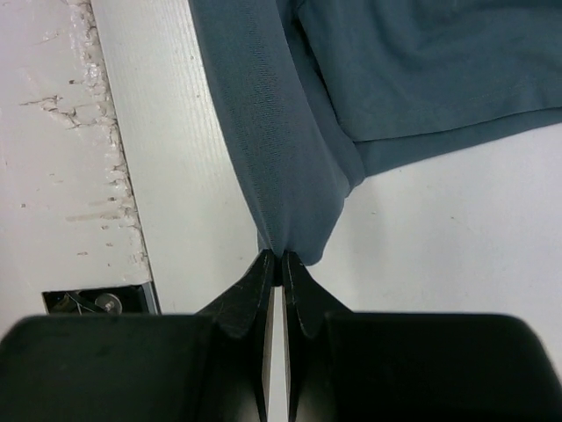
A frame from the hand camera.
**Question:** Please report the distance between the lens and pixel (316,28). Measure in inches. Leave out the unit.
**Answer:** 10.7

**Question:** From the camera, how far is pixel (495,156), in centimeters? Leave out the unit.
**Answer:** 28.7

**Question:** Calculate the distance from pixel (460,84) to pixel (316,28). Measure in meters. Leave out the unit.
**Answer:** 0.124

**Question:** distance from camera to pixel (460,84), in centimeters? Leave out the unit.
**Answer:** 27.6

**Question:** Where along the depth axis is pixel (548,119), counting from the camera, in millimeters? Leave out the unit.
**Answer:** 272

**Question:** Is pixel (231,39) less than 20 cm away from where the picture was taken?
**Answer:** Yes.

